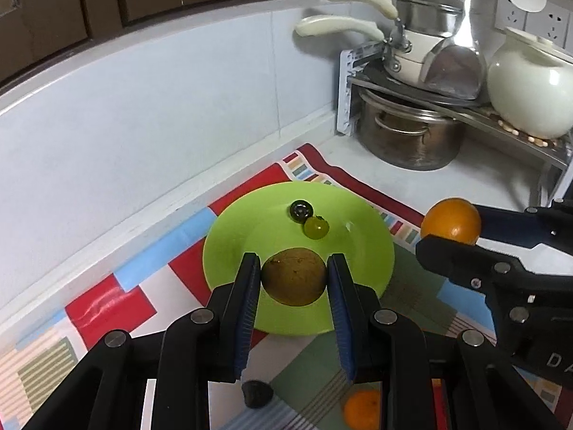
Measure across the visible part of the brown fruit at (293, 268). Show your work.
Real span ≈ 2.4 cm
Edges: (293, 248), (293, 306)
Apparent span = 306 - 248 = 58 px
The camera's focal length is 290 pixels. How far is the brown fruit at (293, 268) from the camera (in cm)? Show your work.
Depth = focal length * real span / apparent span = 290 * 2.4 / 58 = 12.0 cm
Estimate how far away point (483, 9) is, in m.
0.392
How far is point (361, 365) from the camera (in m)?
0.063
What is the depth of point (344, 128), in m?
0.527
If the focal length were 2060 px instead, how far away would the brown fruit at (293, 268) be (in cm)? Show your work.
Depth = focal length * real span / apparent span = 2060 * 2.4 / 58 = 85.2 cm
